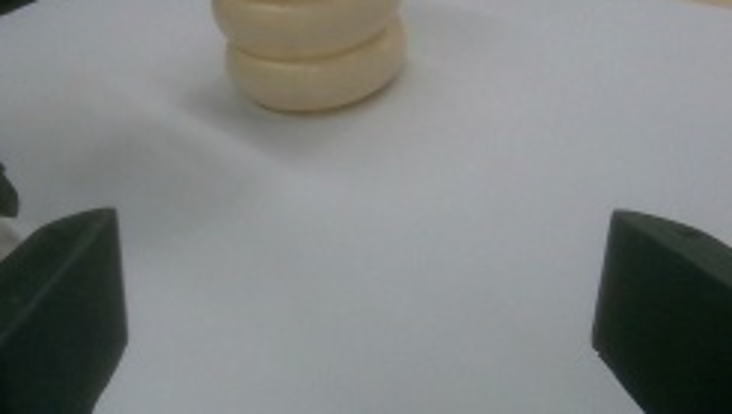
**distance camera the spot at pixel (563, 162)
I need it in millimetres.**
299 mm

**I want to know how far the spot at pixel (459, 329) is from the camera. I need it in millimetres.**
233 mm

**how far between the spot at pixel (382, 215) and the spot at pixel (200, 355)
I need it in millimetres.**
97 mm

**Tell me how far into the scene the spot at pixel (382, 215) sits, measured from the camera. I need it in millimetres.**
281 mm

